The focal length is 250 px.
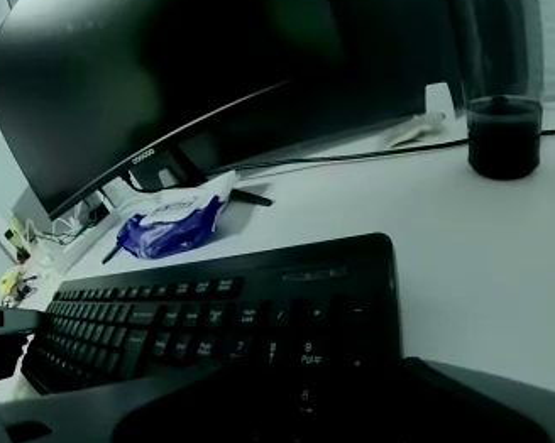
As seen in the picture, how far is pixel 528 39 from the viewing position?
10.7 cm

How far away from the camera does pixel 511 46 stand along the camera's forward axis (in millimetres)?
115

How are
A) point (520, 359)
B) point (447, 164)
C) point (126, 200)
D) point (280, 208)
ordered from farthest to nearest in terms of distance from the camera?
point (126, 200)
point (280, 208)
point (447, 164)
point (520, 359)

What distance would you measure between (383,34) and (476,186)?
0.831ft

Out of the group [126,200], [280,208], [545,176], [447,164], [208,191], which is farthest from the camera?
[126,200]

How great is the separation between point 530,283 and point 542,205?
0.081 metres

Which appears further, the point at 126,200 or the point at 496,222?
the point at 126,200

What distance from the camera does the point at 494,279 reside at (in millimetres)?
116

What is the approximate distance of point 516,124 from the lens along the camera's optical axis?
143 mm

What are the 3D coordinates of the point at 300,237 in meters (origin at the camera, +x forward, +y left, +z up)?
(0.236, -0.021, -0.015)

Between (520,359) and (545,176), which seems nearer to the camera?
(520,359)

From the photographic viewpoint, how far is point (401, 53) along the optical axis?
0.296 m

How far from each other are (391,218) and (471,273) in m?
0.084

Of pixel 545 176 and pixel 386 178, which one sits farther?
pixel 386 178

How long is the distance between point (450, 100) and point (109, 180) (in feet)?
1.762

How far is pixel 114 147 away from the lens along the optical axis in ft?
1.189

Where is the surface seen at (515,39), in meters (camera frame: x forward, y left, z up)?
(0.111, -0.158, 0.135)

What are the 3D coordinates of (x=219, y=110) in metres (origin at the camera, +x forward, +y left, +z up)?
(0.317, 0.076, 0.139)

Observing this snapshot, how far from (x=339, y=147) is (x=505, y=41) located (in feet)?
0.868

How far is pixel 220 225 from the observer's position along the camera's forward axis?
0.325m

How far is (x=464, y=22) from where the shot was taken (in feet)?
0.432

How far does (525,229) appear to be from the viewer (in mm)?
128

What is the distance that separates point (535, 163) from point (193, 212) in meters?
0.362
